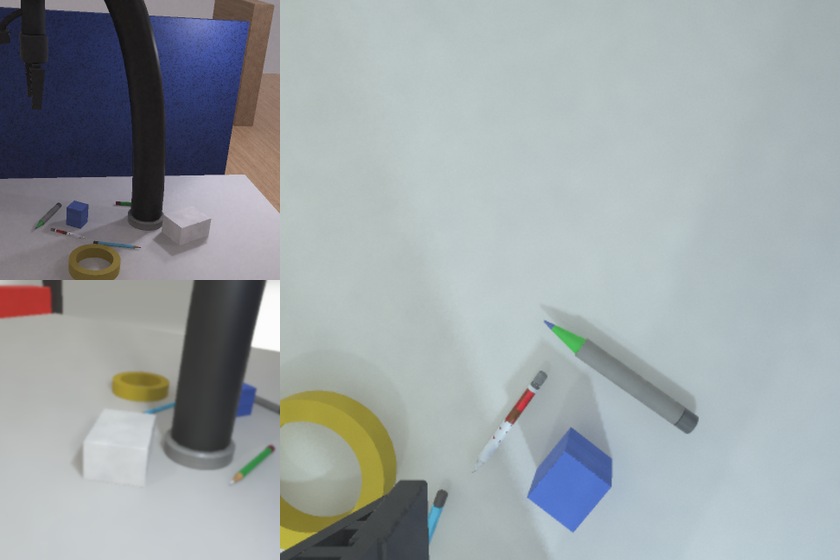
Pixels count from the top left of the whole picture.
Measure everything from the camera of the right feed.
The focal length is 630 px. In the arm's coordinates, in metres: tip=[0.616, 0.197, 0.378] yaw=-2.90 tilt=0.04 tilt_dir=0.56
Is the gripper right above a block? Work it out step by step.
Block: at (571, 479)
Spot straight below the gripper: (626, 326)
Gap right in the picture ≈ -0.034 m
Gap up in the picture ≈ -0.087 m
Picture right, in the arm's axes = (cos(yaw), sin(yaw)) = (cos(-2.90), sin(-2.90)) = (-0.971, -0.239)
Picture up, in the arm's axes = (-sin(yaw), cos(yaw)) = (0.239, -0.971)
Move = gap right · picture right + gap up · picture up = -0.034 · (-0.971, -0.239) + (-0.087) · (0.239, -0.971) = (0.012, 0.093) m
New position = tip + move = (0.616, 0.197) + (0.012, 0.093) = (0.628, 0.290) m
Length of the move = √(0.012² + 0.093²) = 0.094 m
Lined up (within 0.02 m)? 0.094 ≥ 0.02, so no
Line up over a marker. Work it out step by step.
Marker: at (628, 380)
Spot straight below the gripper: (626, 326)
Gap right in the picture ≈ 0.001 m
Gap up in the picture ≈ -0.033 m
Picture right, in the arm's axes = (cos(yaw), sin(yaw)) = (cos(-2.90), sin(-2.90)) = (-0.971, -0.239)
Picture up, in the arm's axes = (-sin(yaw), cos(yaw)) = (0.239, -0.971)
Move = gap right · picture right + gap up · picture up = 0.001 · (-0.971, -0.239) + (-0.033) · (0.239, -0.971) = (-0.009, 0.032) m
New position = tip + move = (0.616, 0.197) + (-0.009, 0.032) = (0.607, 0.229) m
Length of the move = √((-0.009)² + 0.032²) = 0.033 m
Lined up before the move (within 0.02 m)? 0.033 ≥ 0.02, so no
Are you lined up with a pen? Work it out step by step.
Pen: at (509, 419)
Spot straight below the gripper: (626, 326)
Gap right in the picture ≈ -0.078 m
Gap up in the picture ≈ -0.062 m
Picture right, in the arm's axes = (cos(yaw), sin(yaw)) = (cos(-2.90), sin(-2.90)) = (-0.971, -0.239)
Picture up, in the arm's axes = (-sin(yaw), cos(yaw)) = (0.239, -0.971)
Move = gap right · picture right + gap up · picture up = -0.078 · (-0.971, -0.239) + (-0.062) · (0.239, -0.971) = (0.061, 0.079) m
New position = tip + move = (0.616, 0.197) + (0.061, 0.079) = (0.677, 0.276) m
Length of the move = √(0.061² + 0.079²) = 0.100 m
Lined up (within 0.02 m)? 0.100 ≥ 0.02, so no
